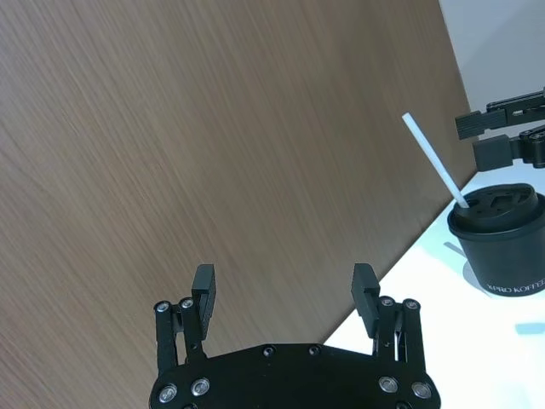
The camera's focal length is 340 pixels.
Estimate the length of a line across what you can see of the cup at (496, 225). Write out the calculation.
Actual size: about 11.2 cm
Edge pixels: (496, 186), (496, 294)
Size in pixels = 294 - 186 = 108 px
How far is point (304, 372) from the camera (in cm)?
12.9
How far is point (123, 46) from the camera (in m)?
0.286
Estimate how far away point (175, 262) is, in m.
0.312
